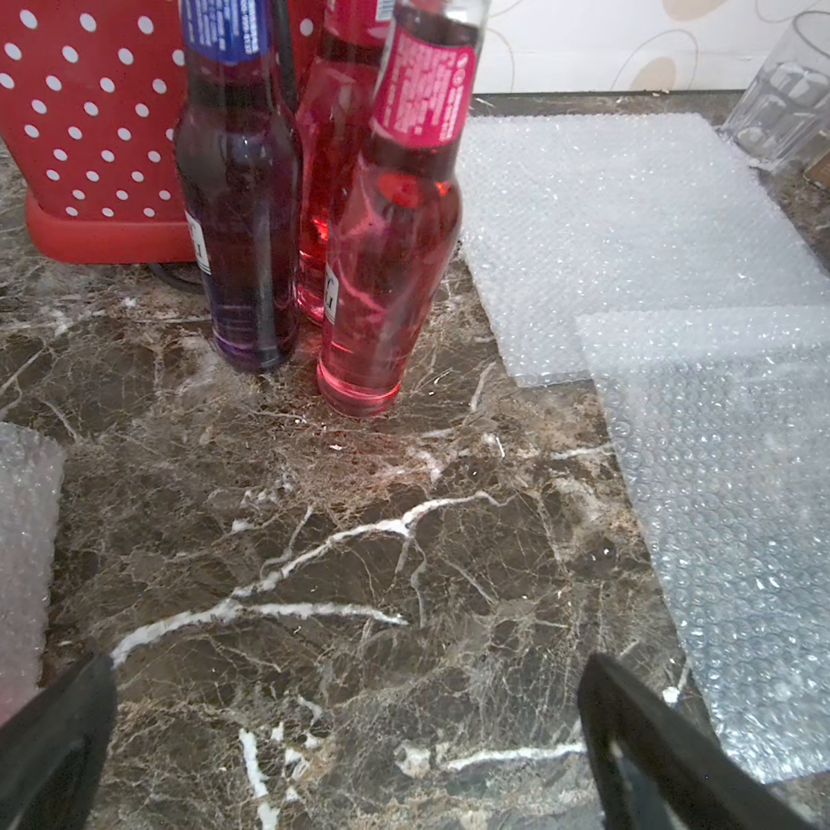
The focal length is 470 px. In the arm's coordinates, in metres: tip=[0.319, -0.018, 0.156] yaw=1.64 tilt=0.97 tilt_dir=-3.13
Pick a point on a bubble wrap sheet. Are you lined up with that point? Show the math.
Bubble wrap sheet: at (820, 468)
Where the gripper would land if lowered vertically: (320, 682)
Offset right in the picture ≈ 0.329 m
Offset up in the picture ≈ 0.116 m
Picture right, in the arm's axes = (cos(yaw), sin(yaw)) = (cos(1.64), sin(1.64)) = (-0.069, 0.998)
Picture up, in the arm's axes = (-sin(yaw), cos(yaw)) = (-0.998, -0.069)
Move = offset right × picture right + offset up × picture up = 0.329 × (-0.069, 0.998) + 0.116 × (-0.998, -0.069) = (-0.138, 0.320) m
Goal = tip + move = (0.319, -0.018) + (-0.138, 0.320) = (0.181, 0.302) m
Distance to move = √((-0.138)² + 0.320²) = 0.348 m
Lined up (within 0.02 m)? 0.348 ≥ 0.02, so no
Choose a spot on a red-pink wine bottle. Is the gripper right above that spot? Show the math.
Red-pink wine bottle: at (346, 67)
Where the gripper would land if lowered vertically: (320, 682)
Offset right in the picture ≈ 0.000 m
Offset up in the picture ≈ 0.206 m
Picture right, in the arm's axes = (cos(yaw), sin(yaw)) = (cos(1.64), sin(1.64)) = (-0.069, 0.998)
Picture up, in the arm's axes = (-sin(yaw), cos(yaw)) = (-0.998, -0.069)
Move = offset right × picture right + offset up × picture up = 0.000 × (-0.069, 0.998) + 0.206 × (-0.998, -0.069) = (-0.206, -0.014) m
Goal = tip + move = (0.319, -0.018) + (-0.206, -0.014) = (0.113, -0.032) m
Distance to move = √((-0.206)² + (-0.014)²) = 0.206 m
Lined up (within 0.02 m)? 0.206 ≥ 0.02, so no
